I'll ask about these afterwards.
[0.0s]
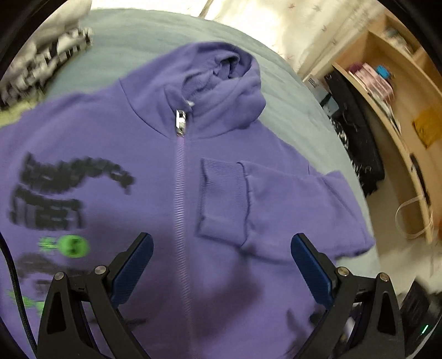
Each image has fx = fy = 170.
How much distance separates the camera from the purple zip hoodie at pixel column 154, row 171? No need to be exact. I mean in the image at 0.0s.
0.15 m
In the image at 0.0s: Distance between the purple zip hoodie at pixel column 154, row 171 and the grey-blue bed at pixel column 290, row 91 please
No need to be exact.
0.54 m
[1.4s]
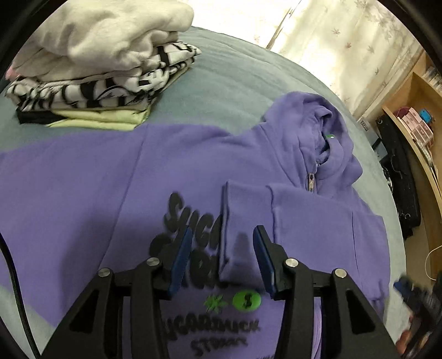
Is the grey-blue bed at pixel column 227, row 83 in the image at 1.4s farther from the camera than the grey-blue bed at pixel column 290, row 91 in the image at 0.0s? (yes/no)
No
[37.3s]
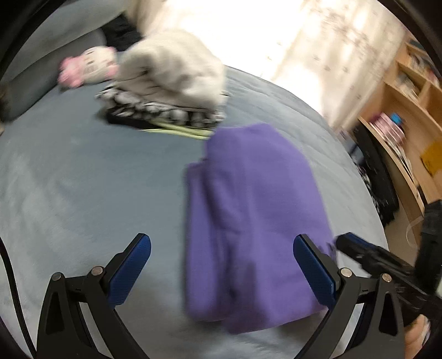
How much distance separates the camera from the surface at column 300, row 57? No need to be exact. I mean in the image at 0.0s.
0.77 m
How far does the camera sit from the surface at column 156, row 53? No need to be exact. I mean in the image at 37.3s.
0.24 m
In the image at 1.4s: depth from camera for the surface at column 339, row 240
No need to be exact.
0.19 m
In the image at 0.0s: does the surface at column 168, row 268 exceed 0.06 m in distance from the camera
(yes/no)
Yes
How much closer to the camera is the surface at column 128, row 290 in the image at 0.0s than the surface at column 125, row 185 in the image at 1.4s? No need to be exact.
0.06 m
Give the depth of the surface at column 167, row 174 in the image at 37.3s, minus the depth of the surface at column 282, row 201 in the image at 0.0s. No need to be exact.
0.09 m
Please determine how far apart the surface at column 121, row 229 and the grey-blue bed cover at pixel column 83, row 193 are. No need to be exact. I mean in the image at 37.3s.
0.10 m
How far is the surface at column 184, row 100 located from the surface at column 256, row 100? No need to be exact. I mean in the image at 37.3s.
0.49 m
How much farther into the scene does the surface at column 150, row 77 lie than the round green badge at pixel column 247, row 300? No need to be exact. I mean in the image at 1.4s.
0.04 m
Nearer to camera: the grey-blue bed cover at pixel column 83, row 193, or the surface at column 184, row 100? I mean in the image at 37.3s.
The grey-blue bed cover at pixel column 83, row 193
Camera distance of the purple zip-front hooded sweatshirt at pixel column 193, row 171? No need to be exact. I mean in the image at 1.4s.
0.16 m
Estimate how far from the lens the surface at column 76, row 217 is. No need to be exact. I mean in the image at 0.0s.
0.10 m
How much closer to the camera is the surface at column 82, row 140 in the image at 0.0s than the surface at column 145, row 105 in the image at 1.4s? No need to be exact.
0.06 m
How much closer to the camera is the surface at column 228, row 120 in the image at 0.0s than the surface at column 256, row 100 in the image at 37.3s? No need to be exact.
0.46 m
